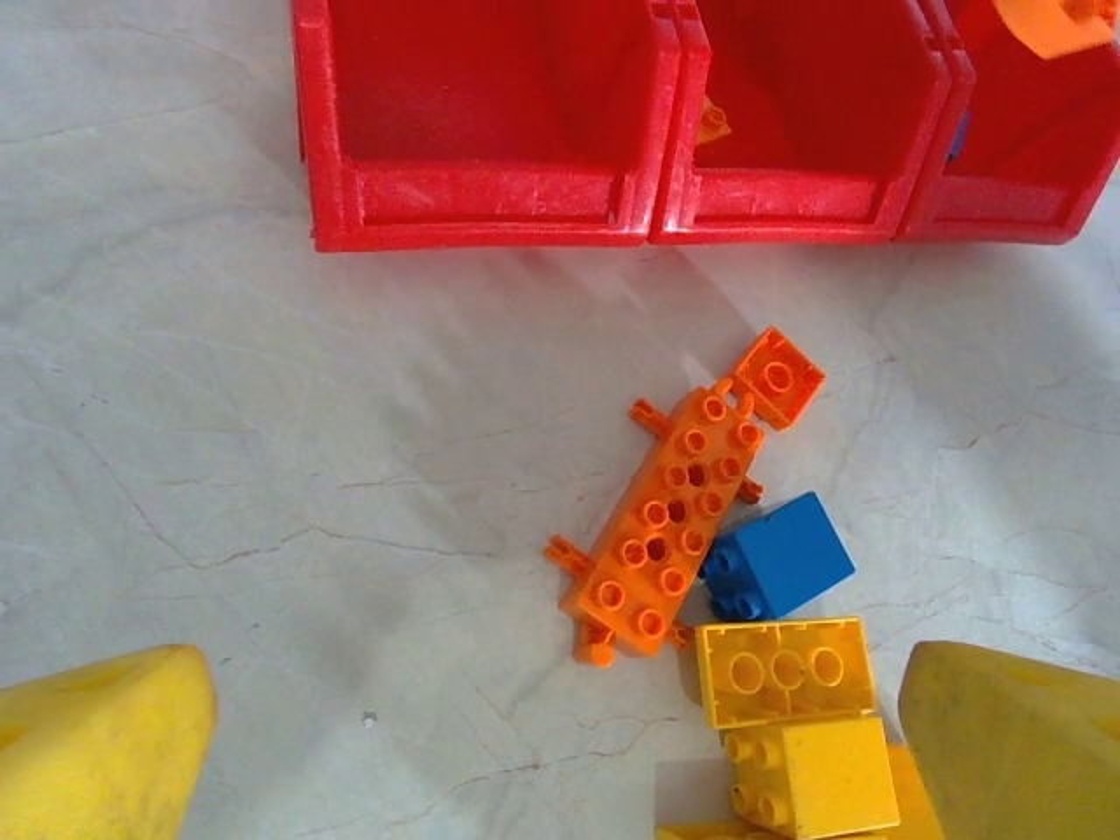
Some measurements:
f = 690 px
the blue brick located at column 767, row 567 width: 3 cm
the orange lego located at column 776, row 375 width across: 3 cm
the blue brick located at column 767, row 567/the orange lego located at column 776, row 375 closer to camera: The blue brick
the blue brick located at column 767, row 567 longest visible dimension: 5 cm
dist the orange lego located at column 776, row 375 to the blue brick located at column 767, row 567: 9 cm
